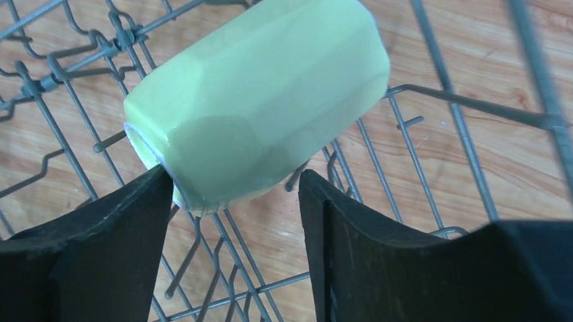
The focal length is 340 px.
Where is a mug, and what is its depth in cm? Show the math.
Pixel: (257, 95)
Opposite edges: (161, 163), (374, 21)
Apparent span = √((374 − 161)² + (163 − 21)²) = 256 px
Physical span ≈ 11.0 cm
Distance = focal length × physical span ÷ apparent span = 340 × 11.0 ÷ 256 = 14.6 cm
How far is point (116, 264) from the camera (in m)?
0.09
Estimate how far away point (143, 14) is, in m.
0.27
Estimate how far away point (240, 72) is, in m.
0.13
